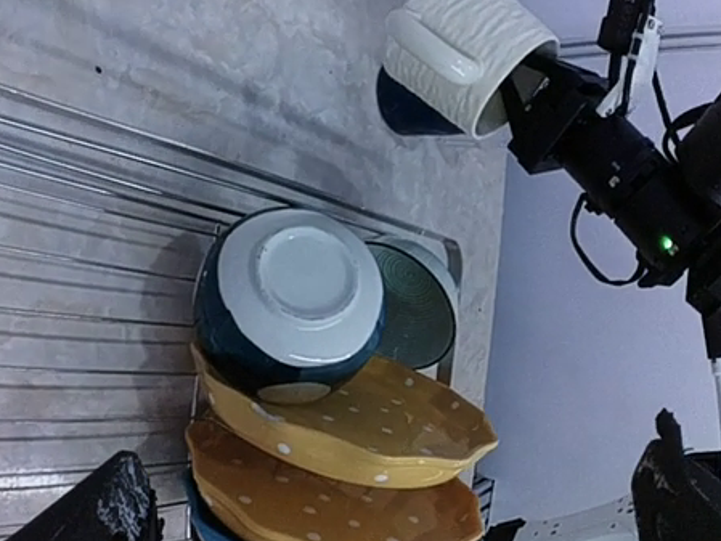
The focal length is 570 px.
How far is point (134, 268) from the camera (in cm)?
33.0
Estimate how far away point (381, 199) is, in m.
0.573
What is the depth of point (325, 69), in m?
0.495
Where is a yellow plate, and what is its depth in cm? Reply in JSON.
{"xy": [391, 431], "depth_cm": 32.2}
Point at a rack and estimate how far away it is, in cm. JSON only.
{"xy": [63, 225], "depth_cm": 28.9}
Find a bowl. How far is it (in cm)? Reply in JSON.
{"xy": [288, 302], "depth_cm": 28.0}
